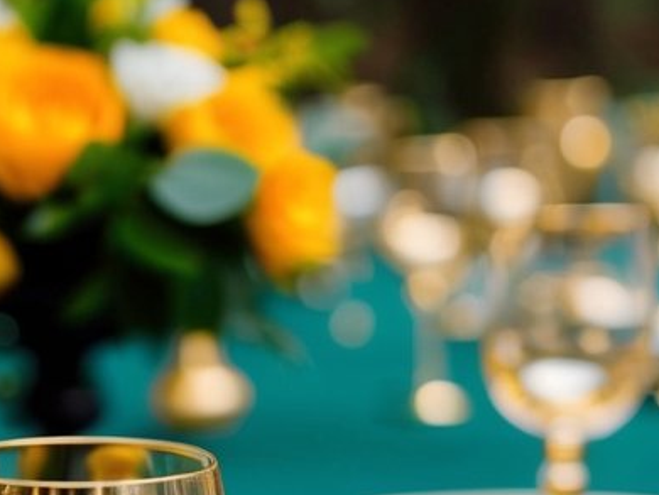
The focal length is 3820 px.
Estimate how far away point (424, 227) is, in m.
2.472
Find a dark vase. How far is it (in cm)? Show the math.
Position in the image: (58, 350)
Edges: (56, 250), (65, 431)
Size in the image = √((65 - 56)² + (431 - 250)²) = 181 px
Physical size ≈ 8.3 cm
Distance from the camera = focal length · physical size / size in the image = 3820 · 8.3 / 181 = 175.2 cm
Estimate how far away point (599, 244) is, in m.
1.687
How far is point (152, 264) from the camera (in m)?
1.651
